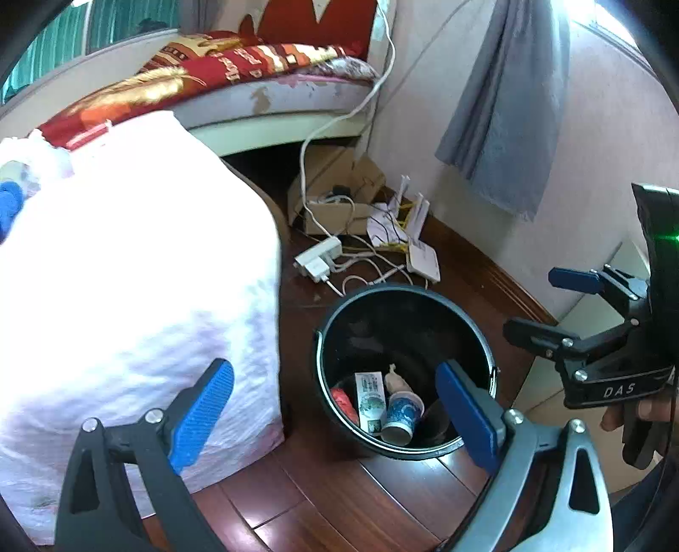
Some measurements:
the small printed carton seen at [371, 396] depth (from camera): 45.5 cm.
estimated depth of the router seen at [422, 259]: 73.4 cm.
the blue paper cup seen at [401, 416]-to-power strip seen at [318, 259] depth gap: 28.5 cm.
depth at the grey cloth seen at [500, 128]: 39.8 cm.
